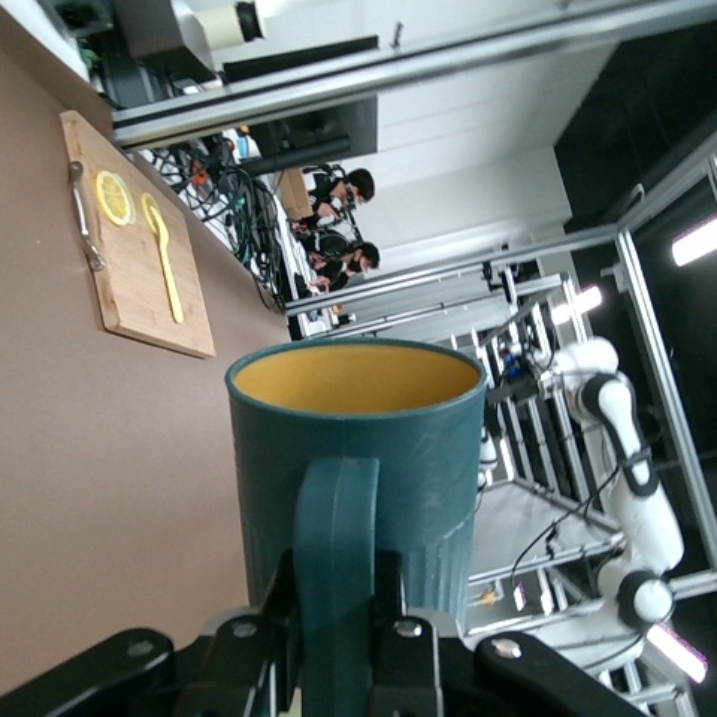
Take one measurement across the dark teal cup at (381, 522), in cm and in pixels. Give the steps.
Physical size ≈ 6.4 cm
Endpoints: (244, 537), (473, 513)
Apparent size = sqrt((473 - 244)^2 + (537 - 513)^2) = 230 px
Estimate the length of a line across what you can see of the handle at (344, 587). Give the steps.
Physical size ≈ 1.6 cm
Endpoints: (297, 586), (374, 588)
Apparent size = sqrt((374 - 297)^2 + (588 - 586)^2) = 77 px
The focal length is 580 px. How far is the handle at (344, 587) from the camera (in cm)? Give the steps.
Distance = focal length * physical size / apparent size = 580 * 1.6 / 77 = 12.1 cm
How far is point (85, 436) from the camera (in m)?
0.496
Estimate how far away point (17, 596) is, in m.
0.366
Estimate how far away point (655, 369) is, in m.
1.856
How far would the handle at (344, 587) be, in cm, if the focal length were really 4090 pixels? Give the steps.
Distance = focal length * physical size / apparent size = 4090 * 1.6 / 77 = 85.0 cm
